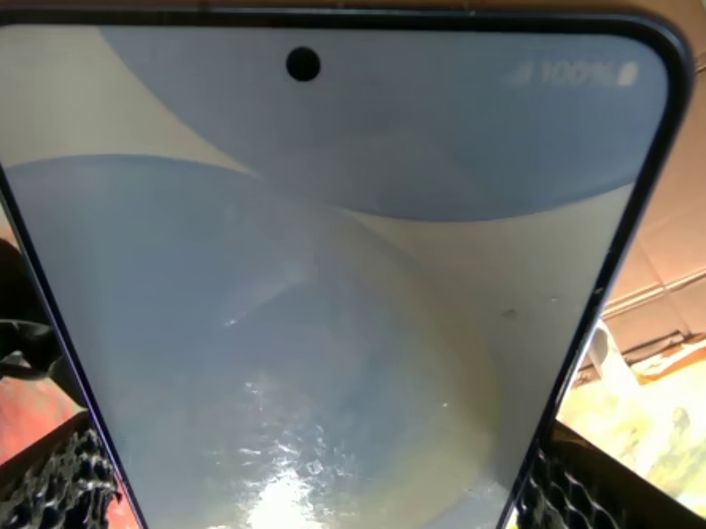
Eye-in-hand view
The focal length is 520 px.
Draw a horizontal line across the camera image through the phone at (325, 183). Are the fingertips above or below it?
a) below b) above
a
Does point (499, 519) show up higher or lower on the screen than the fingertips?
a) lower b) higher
a
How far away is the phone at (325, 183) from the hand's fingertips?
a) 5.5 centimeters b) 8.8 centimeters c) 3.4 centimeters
a
